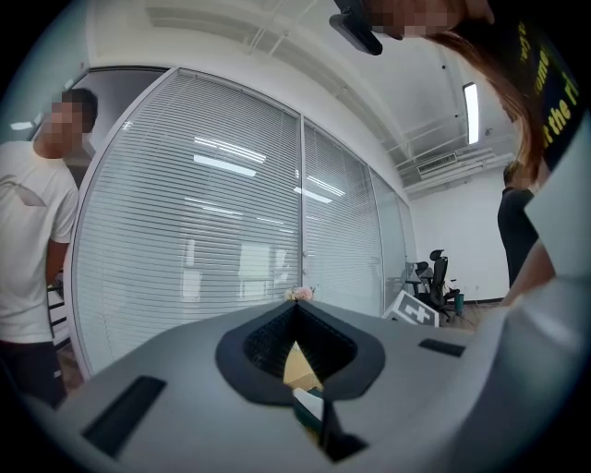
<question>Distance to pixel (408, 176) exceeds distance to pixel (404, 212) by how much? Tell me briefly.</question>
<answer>Pixel (408, 176) is 0.38 m farther back.</answer>
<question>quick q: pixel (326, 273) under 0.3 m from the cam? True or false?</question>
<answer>false</answer>
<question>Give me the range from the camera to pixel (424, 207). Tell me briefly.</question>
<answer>2.64 m or so.</answer>
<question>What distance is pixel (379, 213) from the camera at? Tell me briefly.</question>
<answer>Around 1.46 m.</answer>
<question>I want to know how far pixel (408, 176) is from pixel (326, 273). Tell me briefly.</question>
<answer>Around 3.68 m, point to point.</answer>
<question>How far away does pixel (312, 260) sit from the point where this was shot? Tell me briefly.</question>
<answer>Approximately 0.78 m.</answer>
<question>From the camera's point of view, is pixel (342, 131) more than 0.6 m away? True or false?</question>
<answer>true</answer>
